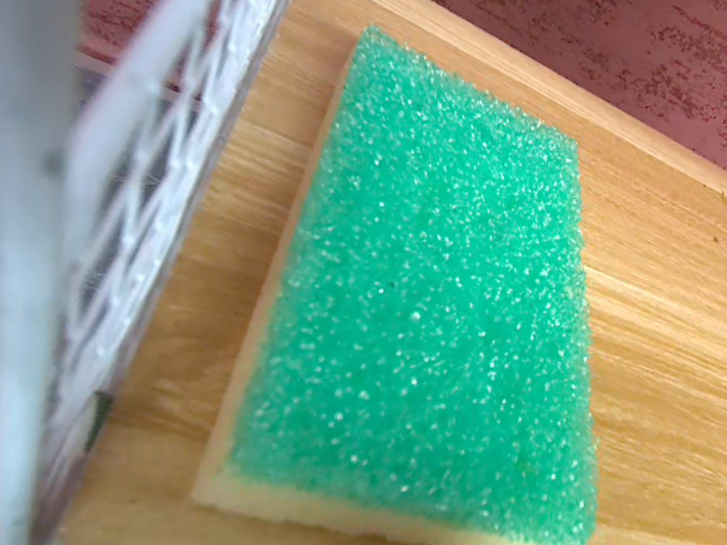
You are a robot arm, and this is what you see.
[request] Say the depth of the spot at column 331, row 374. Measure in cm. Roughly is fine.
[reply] 11 cm.
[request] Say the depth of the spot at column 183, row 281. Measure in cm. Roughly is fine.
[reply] 13 cm.
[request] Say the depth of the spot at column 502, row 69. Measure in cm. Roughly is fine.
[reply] 22 cm.
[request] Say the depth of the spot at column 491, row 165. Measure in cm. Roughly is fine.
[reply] 16 cm.
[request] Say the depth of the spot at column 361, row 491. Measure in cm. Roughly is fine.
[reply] 10 cm.
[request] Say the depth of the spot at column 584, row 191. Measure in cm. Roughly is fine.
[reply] 20 cm.
